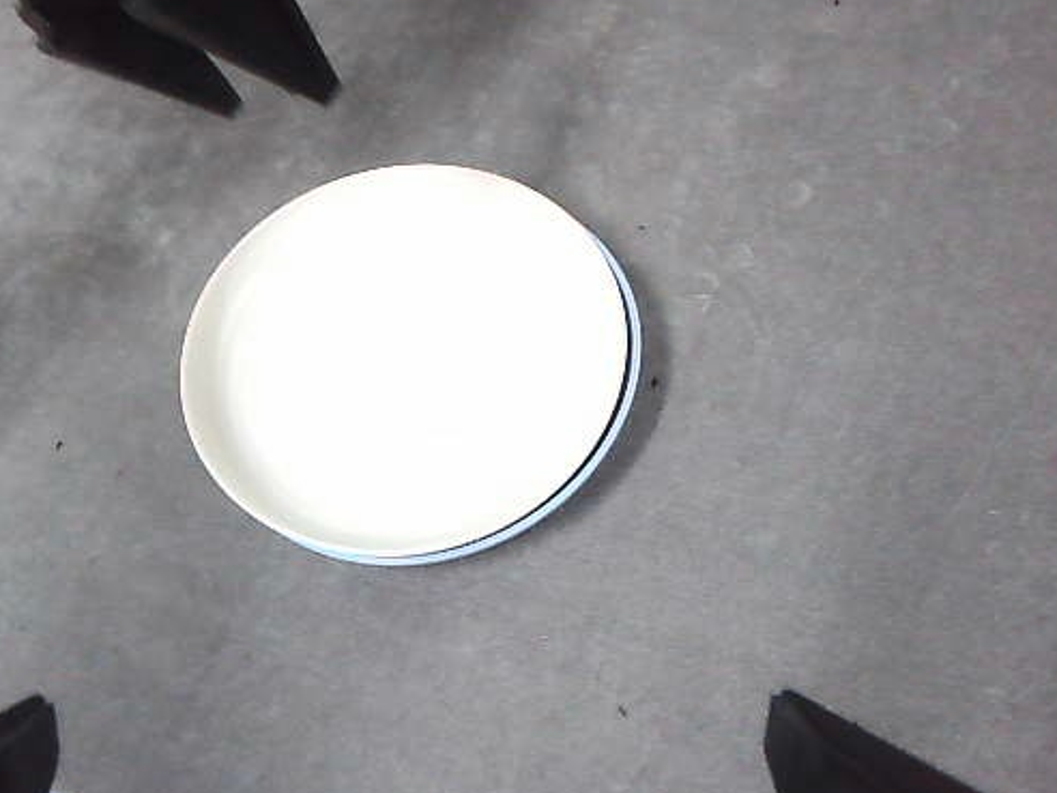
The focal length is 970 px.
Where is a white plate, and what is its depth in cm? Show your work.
Pixel: (404, 351)
Edges: (271, 525), (541, 196)
Span in pixels = sqrt((541 - 271)^2 + (525 - 196)^2) = 426 px
Physical span: about 19.9 cm
Distance = focal length * physical span / span in pixels = 970 * 19.9 / 426 = 45.3 cm
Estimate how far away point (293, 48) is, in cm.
33.7
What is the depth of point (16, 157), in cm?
61.0
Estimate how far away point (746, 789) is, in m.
0.35
